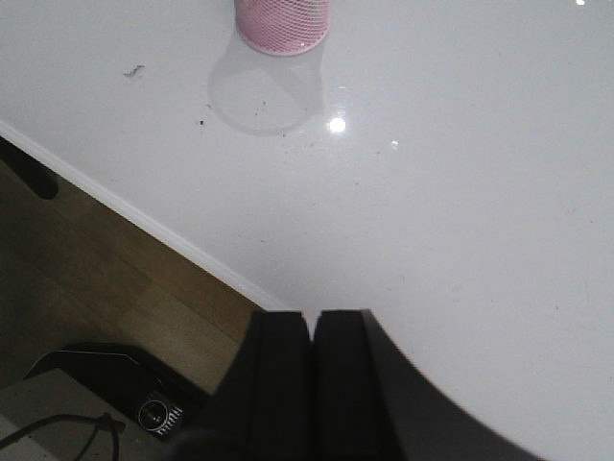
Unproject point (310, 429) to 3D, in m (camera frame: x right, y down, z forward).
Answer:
(0.001, 0.034, 0.076)

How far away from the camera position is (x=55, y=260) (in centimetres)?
117.1

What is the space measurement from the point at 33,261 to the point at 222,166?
1.017 metres

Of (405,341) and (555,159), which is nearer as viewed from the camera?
(405,341)

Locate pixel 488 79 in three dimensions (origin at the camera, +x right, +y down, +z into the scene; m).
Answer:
(0.155, -0.117, 0.398)

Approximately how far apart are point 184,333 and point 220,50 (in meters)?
0.849

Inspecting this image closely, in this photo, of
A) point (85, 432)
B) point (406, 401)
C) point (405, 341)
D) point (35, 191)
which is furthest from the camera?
point (35, 191)

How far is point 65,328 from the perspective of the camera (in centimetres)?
111.3

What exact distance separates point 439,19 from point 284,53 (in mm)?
143

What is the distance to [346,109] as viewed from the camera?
383 mm

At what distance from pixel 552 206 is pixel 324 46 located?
0.223 meters

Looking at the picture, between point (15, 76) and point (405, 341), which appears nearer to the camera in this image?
point (405, 341)

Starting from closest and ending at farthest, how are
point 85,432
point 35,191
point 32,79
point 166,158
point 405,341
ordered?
point 405,341
point 166,158
point 32,79
point 85,432
point 35,191

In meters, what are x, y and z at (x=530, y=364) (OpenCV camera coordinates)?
(0.149, 0.095, 0.314)

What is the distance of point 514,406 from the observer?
30.4cm

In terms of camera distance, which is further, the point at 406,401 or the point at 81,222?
the point at 81,222

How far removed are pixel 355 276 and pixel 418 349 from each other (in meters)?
0.063

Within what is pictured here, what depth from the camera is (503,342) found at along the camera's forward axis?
318mm

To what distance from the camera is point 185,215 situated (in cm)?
34.4

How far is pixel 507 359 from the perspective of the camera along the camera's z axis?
0.314 m

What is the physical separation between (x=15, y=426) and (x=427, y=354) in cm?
62.5

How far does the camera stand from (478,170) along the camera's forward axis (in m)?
0.366

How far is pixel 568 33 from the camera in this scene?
0.419 meters
